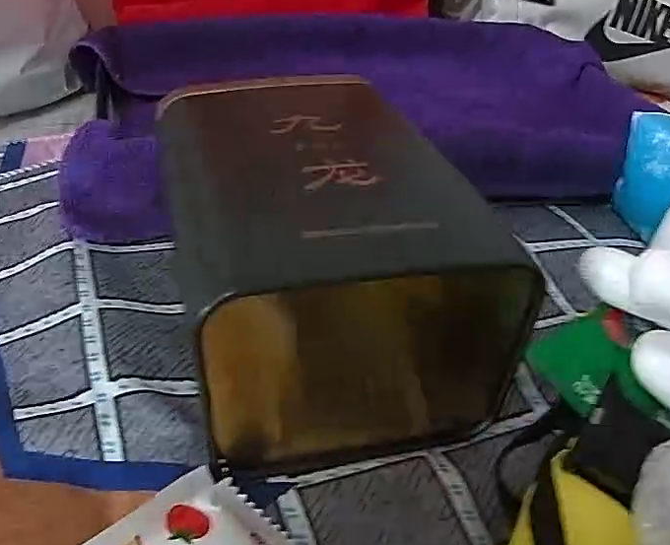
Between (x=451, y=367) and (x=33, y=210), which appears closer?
(x=451, y=367)

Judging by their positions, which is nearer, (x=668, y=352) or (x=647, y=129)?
(x=668, y=352)

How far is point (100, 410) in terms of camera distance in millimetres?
156

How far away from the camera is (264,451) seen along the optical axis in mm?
146

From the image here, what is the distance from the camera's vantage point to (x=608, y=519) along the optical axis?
0.10 metres

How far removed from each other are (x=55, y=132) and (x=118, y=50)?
0.07m

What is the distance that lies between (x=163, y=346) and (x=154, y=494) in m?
0.05

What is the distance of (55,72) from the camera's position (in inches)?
13.13

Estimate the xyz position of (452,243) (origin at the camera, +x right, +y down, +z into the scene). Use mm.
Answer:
(25, -7, 131)

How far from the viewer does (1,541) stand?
0.12 metres

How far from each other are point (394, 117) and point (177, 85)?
20.6cm

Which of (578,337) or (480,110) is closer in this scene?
(578,337)

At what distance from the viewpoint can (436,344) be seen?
0.452 feet

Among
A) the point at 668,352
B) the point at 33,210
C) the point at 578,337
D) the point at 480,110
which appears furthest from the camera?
the point at 480,110

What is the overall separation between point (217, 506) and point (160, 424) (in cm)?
3.5

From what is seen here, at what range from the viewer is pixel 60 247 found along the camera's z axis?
8.42 inches

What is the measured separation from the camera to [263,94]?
19.5cm

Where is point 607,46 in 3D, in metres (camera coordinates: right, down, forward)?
(0.239, -0.211, 0.471)

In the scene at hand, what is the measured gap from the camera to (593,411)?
0.423 ft

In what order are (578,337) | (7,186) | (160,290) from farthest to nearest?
(7,186), (160,290), (578,337)

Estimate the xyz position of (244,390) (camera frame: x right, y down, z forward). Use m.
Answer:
(-0.020, 0.026, 0.130)

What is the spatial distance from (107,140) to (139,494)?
0.14 m

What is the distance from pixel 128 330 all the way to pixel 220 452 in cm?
6.1
